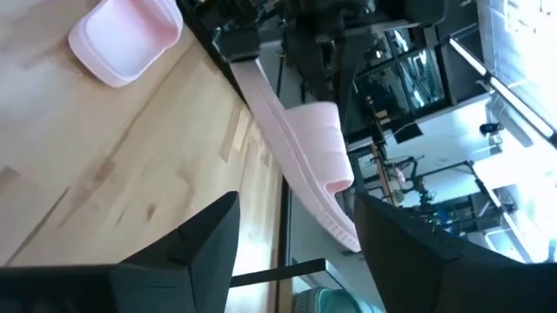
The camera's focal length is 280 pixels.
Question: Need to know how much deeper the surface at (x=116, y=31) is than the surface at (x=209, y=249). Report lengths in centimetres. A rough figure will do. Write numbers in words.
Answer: Twenty-seven centimetres

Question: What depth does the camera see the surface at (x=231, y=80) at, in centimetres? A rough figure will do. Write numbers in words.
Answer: Sixty-two centimetres

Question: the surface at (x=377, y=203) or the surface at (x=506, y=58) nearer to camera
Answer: The surface at (x=377, y=203)

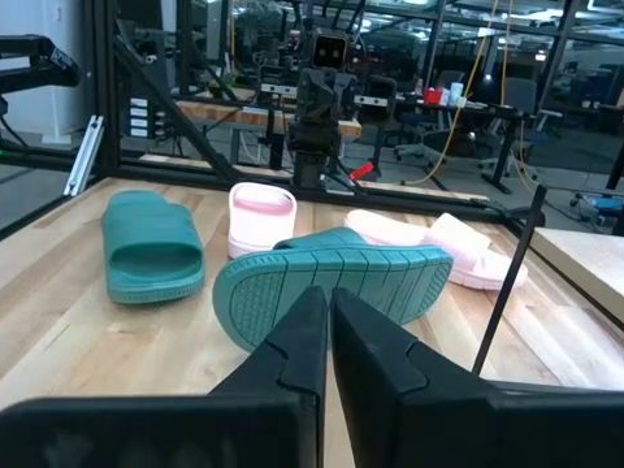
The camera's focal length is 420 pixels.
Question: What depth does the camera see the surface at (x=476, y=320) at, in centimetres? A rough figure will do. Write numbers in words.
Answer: Forty-seven centimetres

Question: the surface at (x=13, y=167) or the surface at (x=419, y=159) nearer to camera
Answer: The surface at (x=13, y=167)

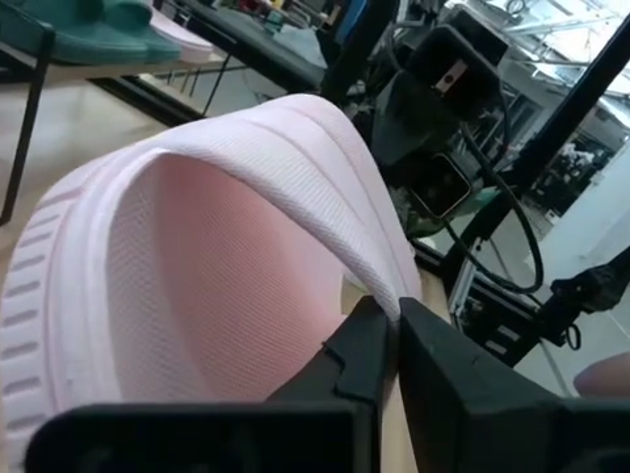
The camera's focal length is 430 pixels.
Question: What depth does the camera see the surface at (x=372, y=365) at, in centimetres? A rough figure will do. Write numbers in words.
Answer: Seven centimetres

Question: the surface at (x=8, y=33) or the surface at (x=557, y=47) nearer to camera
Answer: The surface at (x=8, y=33)

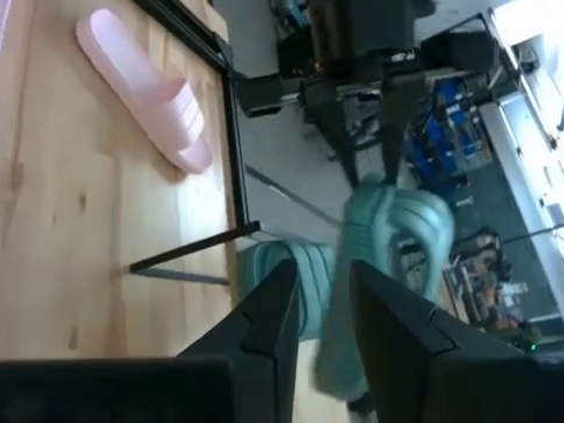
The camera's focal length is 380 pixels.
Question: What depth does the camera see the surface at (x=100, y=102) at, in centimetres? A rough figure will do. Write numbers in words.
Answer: Forty-nine centimetres

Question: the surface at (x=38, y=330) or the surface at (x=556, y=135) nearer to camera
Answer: The surface at (x=38, y=330)

